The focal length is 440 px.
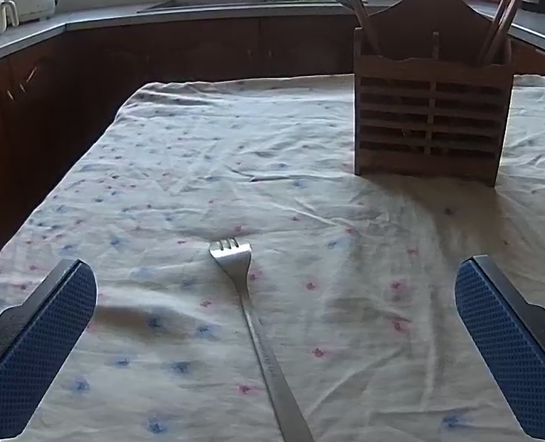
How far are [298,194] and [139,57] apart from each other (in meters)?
1.23

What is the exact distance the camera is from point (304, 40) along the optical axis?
1.34 metres

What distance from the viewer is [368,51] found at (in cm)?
36.4

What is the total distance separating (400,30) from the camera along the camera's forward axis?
1.271 ft

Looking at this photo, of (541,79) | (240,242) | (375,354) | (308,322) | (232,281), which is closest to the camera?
(375,354)

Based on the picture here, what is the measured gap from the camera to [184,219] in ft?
1.18

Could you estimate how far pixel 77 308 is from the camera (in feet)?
0.32

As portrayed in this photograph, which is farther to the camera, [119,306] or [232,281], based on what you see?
[232,281]

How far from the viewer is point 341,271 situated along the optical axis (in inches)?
11.67

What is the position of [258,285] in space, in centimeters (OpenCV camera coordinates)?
(-0.9, 4.3, 29.2)

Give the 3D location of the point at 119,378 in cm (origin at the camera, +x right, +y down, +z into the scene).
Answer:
(-8.4, 9.2, 22.7)

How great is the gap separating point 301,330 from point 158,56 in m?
1.35

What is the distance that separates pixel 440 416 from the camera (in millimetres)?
198

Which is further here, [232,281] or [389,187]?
[389,187]

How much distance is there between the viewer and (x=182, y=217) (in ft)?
1.19

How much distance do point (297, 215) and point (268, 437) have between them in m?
0.20

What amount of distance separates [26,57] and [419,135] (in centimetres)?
125.4

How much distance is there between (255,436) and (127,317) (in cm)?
11.4

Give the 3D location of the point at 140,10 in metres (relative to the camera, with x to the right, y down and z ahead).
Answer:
(-0.475, -0.730, 1.375)

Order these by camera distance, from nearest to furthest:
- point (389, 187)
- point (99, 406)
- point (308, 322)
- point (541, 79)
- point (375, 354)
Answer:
1. point (99, 406)
2. point (375, 354)
3. point (308, 322)
4. point (389, 187)
5. point (541, 79)

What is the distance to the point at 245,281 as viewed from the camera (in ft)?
0.95

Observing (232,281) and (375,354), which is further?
(232,281)

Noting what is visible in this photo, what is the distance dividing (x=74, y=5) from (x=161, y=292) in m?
2.06
